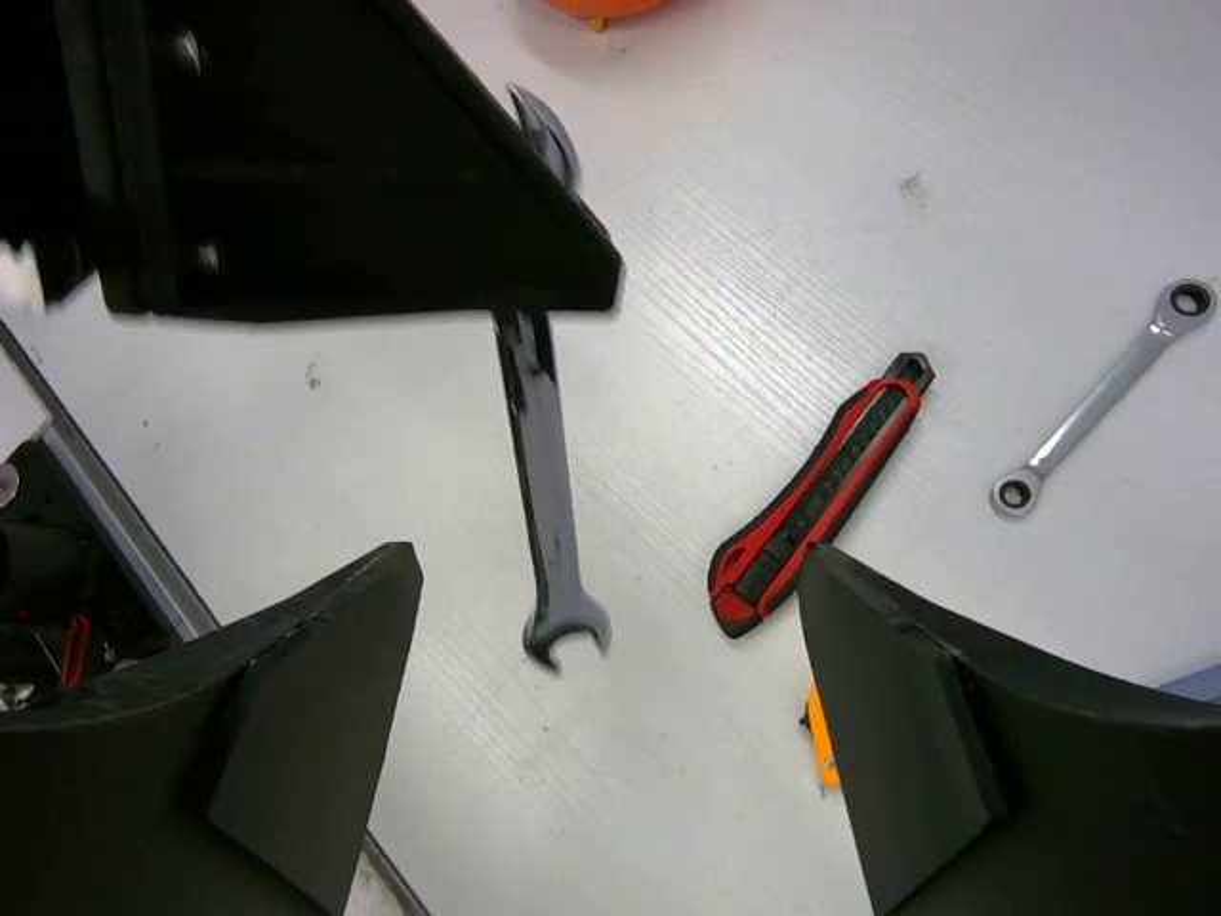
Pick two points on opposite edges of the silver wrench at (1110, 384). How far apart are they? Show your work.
True size ≈ 13.8 cm
Edges: (996, 508), (1204, 284)
Apparent size = √((1204 − 996)² + (508 − 284)²) = 306 px
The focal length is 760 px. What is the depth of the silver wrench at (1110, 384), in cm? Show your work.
Distance = focal length × true size ÷ apparent size = 760 × 13.8 ÷ 306 = 34.3 cm
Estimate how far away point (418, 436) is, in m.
0.428
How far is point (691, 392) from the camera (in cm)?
39.3
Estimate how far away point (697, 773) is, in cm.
35.3
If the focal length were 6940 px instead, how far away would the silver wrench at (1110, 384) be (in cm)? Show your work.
Distance = focal length × true size ÷ apparent size = 6940 × 13.8 ÷ 306 = 313.0 cm
